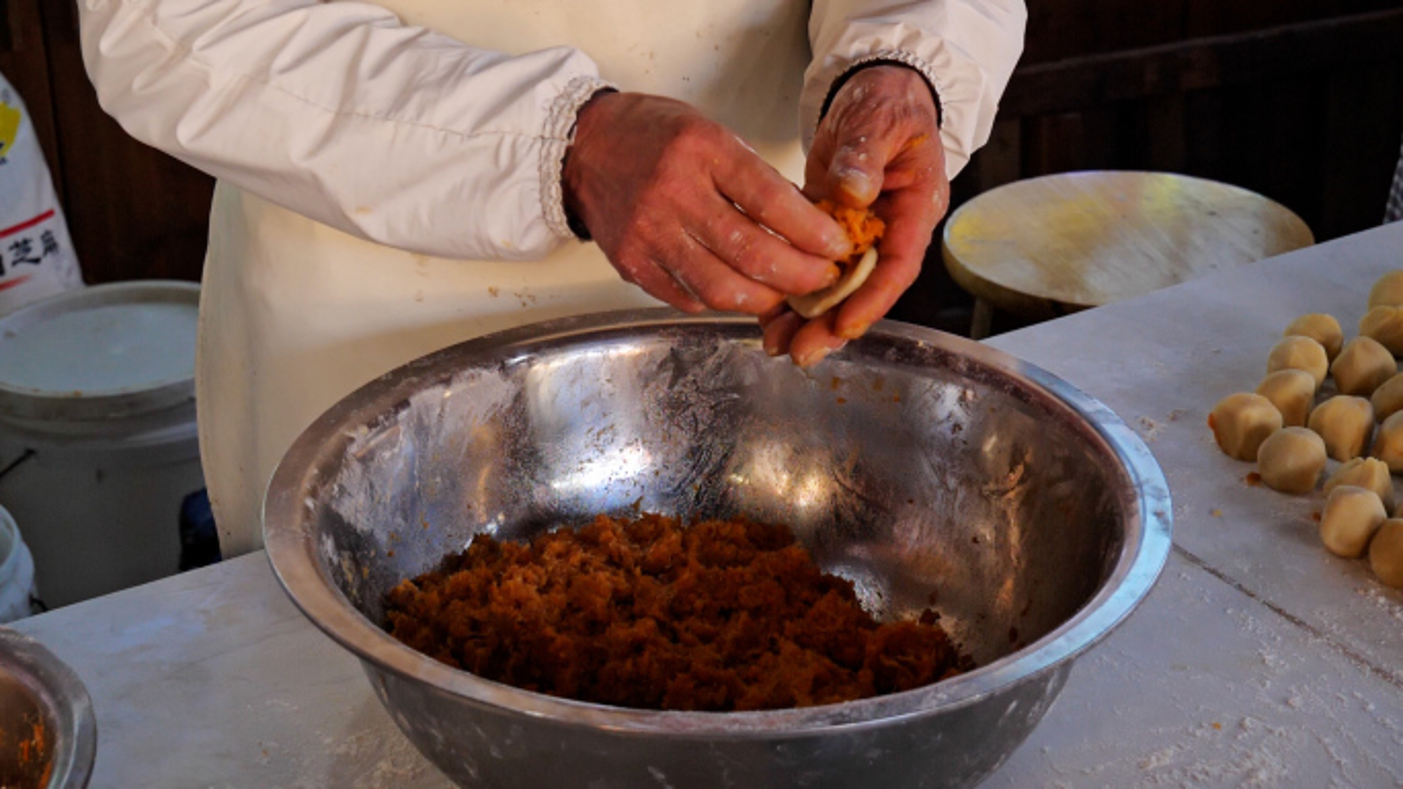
Depth reading at the dough piece in hand located at (835, 289) in inches? Answer in a sentence. The camera sees the dough piece in hand located at (835, 289) at a depth of 43.9 in.
Measure longest side of the bowl rim located at (651, 722). (Unit: inches) Answer in a sentence. Judging from the image, the bowl rim located at (651, 722) is about 17.3 in long.
Which has the larger depth value, the wooden stool or the bowl rim located at (651, 722)? Answer in a sentence. Of the wooden stool and the bowl rim located at (651, 722), the one sitting further away is the wooden stool.
